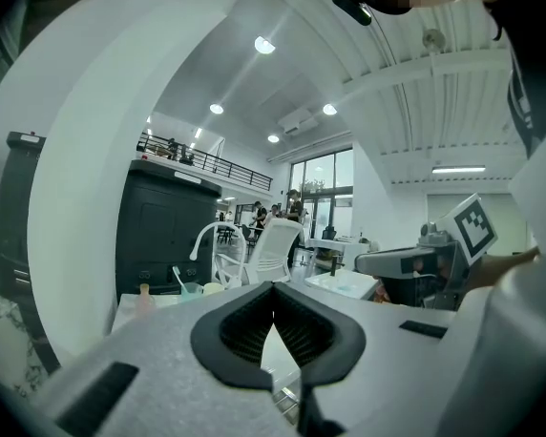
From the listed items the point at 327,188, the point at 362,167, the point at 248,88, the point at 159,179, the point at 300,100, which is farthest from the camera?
the point at 327,188

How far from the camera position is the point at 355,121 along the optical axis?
5.339ft

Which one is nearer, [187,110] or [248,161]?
[187,110]

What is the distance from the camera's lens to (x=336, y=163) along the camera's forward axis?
539.1cm

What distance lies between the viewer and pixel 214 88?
10.867ft

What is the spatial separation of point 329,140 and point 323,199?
2419 mm

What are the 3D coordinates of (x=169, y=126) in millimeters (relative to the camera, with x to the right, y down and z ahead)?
(-3993, -3519, 4188)

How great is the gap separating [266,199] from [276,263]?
19.833ft

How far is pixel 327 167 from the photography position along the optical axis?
5.66 metres

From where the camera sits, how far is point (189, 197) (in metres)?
0.65

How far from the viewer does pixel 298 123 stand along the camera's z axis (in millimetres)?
4579

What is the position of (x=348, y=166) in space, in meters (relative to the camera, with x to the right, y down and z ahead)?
(2.947, -1.996, 4.997)

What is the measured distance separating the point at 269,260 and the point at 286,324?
96.1 cm

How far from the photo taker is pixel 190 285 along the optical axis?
19.08 inches

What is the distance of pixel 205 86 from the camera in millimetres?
3188

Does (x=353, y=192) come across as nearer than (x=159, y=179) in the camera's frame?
No

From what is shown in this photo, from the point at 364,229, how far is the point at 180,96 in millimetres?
7425

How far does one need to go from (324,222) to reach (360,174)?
2267 mm

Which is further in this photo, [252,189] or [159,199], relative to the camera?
[252,189]

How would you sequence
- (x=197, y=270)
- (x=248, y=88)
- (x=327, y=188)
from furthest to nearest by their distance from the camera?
1. (x=327, y=188)
2. (x=248, y=88)
3. (x=197, y=270)

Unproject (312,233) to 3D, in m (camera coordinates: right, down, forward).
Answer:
(1.644, 0.622, 5.849)

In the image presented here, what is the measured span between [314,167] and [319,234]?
298.2cm

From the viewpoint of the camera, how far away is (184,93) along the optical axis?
3.27 metres
